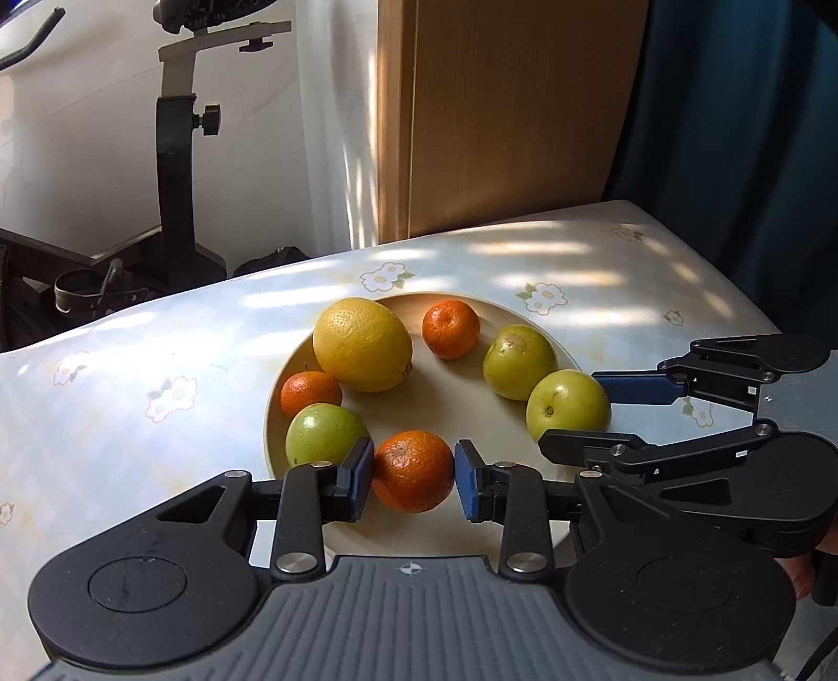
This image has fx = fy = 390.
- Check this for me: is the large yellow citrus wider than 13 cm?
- no
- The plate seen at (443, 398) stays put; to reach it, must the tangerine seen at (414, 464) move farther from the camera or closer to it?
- farther
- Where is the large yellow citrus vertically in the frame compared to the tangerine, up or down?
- up
